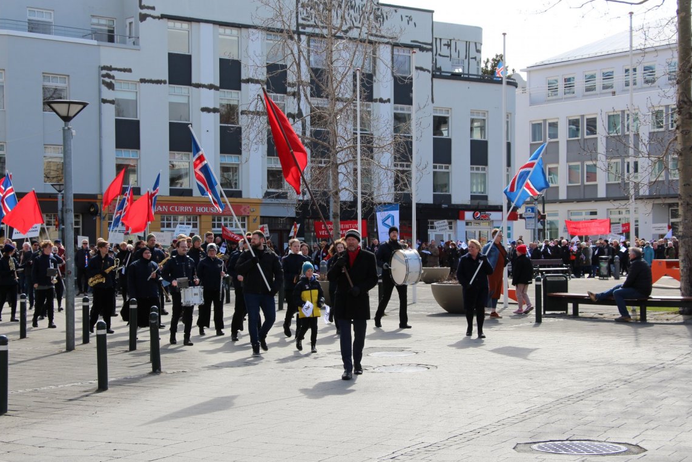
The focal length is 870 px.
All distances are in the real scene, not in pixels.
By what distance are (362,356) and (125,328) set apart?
7.37m

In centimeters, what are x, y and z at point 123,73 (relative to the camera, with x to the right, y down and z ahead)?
(-1126, -797, 4409)

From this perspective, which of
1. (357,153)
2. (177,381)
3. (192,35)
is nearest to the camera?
(177,381)

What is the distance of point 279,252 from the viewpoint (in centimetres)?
4501

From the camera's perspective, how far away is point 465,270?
1563 cm

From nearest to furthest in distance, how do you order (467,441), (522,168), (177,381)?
(467,441), (177,381), (522,168)

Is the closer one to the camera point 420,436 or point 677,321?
point 420,436

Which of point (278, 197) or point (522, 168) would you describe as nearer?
point (522, 168)

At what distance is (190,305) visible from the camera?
1544cm

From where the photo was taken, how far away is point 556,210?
2645 inches

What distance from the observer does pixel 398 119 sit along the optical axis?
5175 cm

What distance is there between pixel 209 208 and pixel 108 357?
3148cm

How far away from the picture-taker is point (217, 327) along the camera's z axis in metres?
16.8

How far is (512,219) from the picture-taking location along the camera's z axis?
2586 centimetres

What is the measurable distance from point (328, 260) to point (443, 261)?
71.4 ft

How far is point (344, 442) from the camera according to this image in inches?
295

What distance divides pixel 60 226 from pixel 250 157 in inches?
428

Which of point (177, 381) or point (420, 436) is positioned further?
point (177, 381)

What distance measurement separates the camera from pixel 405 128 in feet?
126

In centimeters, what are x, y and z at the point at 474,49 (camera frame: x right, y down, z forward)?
(904, -1271, 6109)

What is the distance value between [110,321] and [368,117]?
21615mm

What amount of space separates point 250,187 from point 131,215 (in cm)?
1828

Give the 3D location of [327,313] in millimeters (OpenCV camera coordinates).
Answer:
(-319, 1443, 15326)
